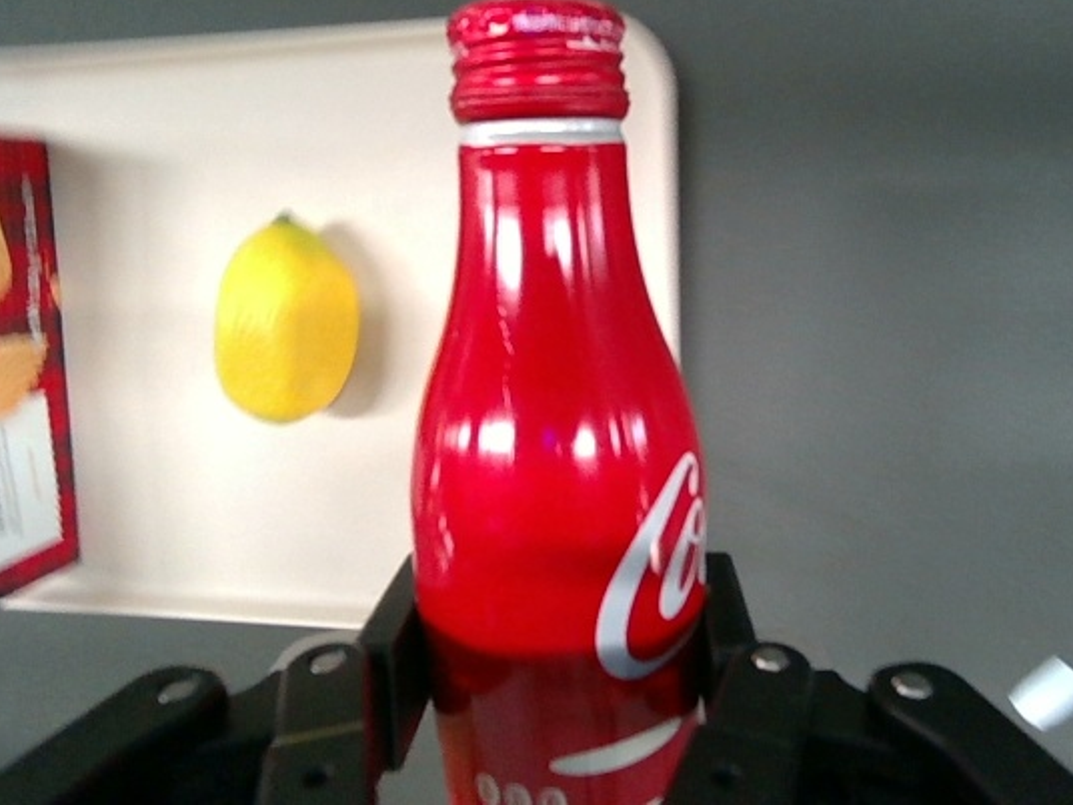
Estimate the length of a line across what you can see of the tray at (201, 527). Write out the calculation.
True size ≈ 27.2 cm
Edges: (201, 37), (240, 619)
Size in pixels = √((240 - 201)² + (619 - 37)²) = 583 px
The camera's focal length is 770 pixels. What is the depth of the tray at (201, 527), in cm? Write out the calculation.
Distance = focal length · true size / size in pixels = 770 · 27.2 / 583 = 35.9 cm
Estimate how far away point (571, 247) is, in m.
0.109
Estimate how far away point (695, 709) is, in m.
0.126
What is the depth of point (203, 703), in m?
0.100
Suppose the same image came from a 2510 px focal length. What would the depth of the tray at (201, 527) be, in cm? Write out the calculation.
Distance = focal length · true size / size in pixels = 2510 · 27.2 / 583 = 117.1 cm
